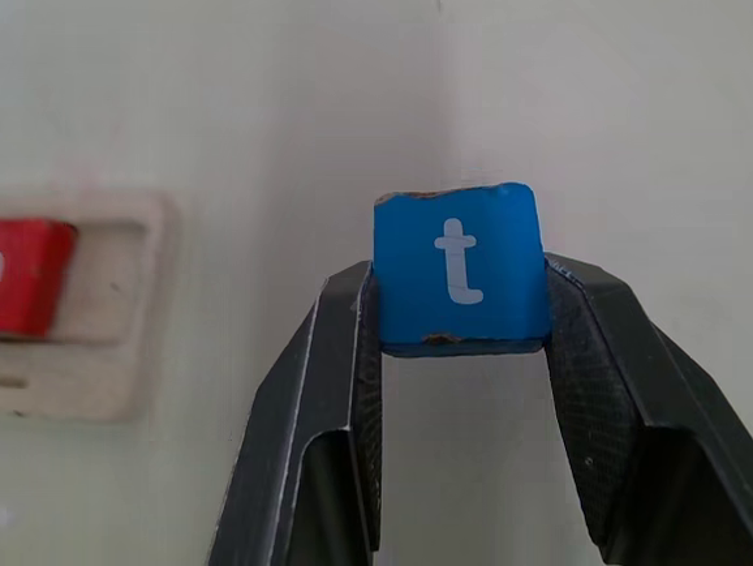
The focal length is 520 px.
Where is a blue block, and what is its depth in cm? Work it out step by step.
Location: (457, 258)
Edge pixels: (379, 279), (543, 264)
Apparent size = sqrt((543 - 379)^2 + (279 - 264)^2) = 165 px
Real size: about 3.0 cm
Distance = focal length * real size / apparent size = 520 * 3.0 / 165 = 9.5 cm
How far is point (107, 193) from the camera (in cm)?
14.7
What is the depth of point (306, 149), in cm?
14.0
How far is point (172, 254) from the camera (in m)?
0.136
